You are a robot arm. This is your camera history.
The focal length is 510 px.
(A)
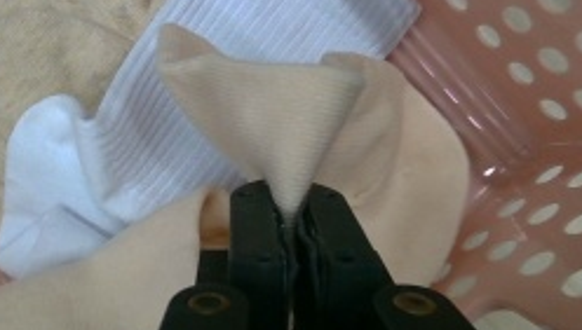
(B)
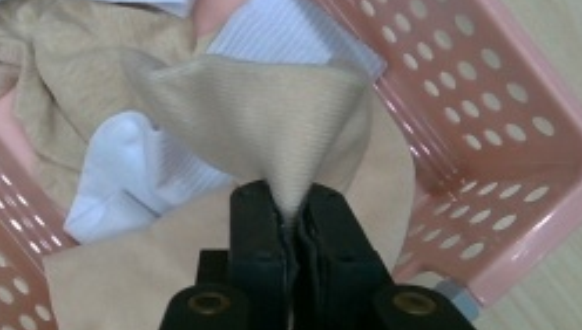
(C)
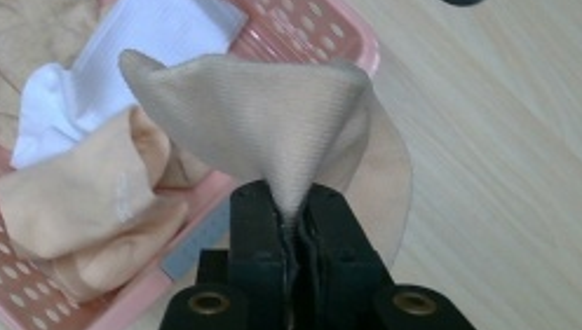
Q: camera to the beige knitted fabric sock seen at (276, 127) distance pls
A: 114 mm.
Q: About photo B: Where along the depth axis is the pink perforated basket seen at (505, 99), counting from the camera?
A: 194 mm.
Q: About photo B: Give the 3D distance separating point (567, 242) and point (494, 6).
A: 143 mm.
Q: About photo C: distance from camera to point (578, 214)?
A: 337 mm.
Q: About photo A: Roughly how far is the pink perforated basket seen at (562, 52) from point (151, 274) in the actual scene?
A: 122 mm.
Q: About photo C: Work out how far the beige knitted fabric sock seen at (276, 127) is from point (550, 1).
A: 305 mm.
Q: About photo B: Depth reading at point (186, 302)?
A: 71 mm.
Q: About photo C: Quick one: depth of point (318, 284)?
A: 80 mm.
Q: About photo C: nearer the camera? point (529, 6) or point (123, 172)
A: Point (123, 172).
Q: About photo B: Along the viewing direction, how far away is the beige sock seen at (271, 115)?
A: 115 mm.
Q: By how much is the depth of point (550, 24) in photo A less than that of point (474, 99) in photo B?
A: 70 mm.
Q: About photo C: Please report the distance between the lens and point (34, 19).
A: 283 mm.
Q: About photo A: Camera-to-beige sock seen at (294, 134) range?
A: 108 mm.
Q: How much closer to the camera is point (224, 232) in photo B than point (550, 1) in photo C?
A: 155 mm.
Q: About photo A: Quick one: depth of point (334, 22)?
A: 170 mm.
